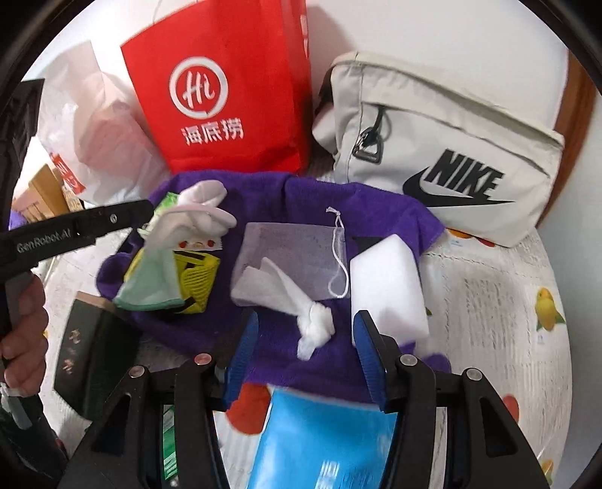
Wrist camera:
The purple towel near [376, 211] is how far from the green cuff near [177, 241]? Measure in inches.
8.1in.
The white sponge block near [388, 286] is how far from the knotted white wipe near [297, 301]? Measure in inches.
2.8in.
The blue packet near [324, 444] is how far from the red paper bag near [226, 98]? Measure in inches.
12.8in.
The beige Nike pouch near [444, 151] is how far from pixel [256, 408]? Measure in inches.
11.6in.
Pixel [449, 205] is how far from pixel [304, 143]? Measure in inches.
7.8in.
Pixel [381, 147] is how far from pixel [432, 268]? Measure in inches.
5.5in.
